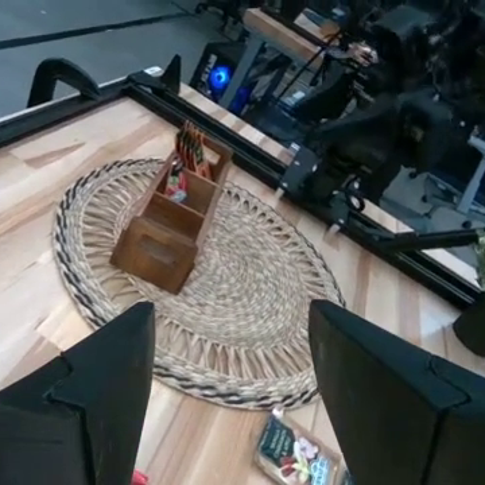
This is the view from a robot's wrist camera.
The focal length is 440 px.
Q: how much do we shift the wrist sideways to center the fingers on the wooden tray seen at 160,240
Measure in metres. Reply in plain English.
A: Roughly 0.045 m left for the wooden tray.
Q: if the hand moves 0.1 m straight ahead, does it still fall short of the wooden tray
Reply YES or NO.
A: YES
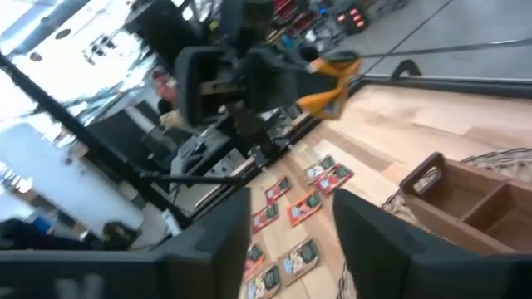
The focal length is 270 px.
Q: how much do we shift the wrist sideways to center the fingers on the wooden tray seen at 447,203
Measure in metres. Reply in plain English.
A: Roughly 0.227 m right for the wooden tray seen at 447,203.
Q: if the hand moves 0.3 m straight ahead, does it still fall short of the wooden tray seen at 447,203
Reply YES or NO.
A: NO
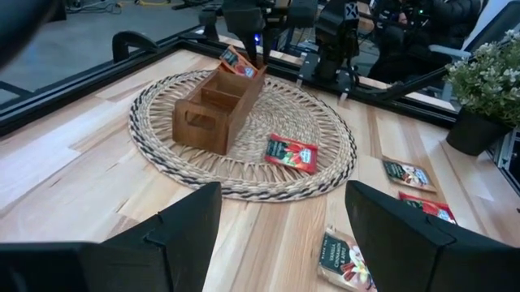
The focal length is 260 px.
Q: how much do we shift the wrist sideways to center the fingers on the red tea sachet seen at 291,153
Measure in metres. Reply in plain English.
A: Roughly 0.033 m right for the red tea sachet seen at 291,153.
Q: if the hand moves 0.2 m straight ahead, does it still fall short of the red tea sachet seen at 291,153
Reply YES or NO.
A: YES
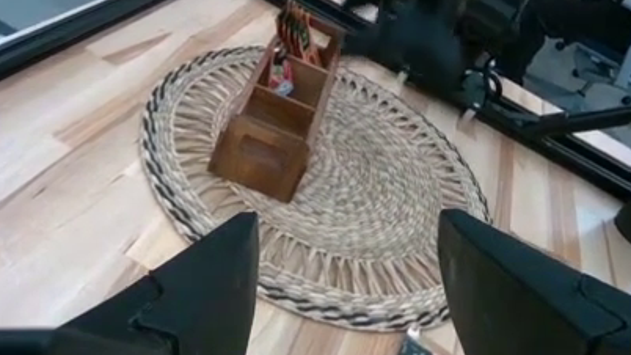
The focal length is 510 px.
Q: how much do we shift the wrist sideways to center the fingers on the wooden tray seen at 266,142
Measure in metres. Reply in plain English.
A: Roughly 0.045 m left for the wooden tray.
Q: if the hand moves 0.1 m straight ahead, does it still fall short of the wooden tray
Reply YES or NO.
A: YES
